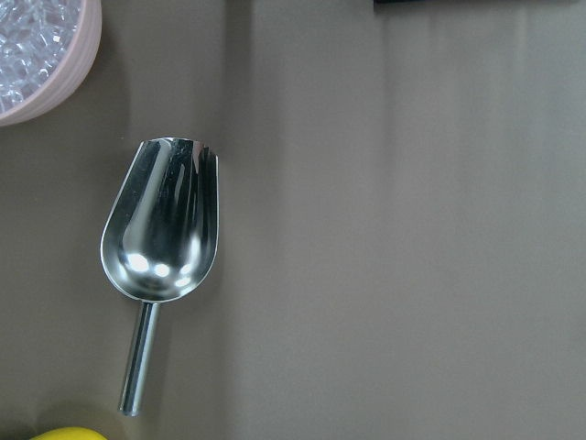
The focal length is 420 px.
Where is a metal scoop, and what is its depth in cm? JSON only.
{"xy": [159, 238], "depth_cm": 36.4}
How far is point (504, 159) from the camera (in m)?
0.399
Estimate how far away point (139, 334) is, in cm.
36.0
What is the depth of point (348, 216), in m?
0.400
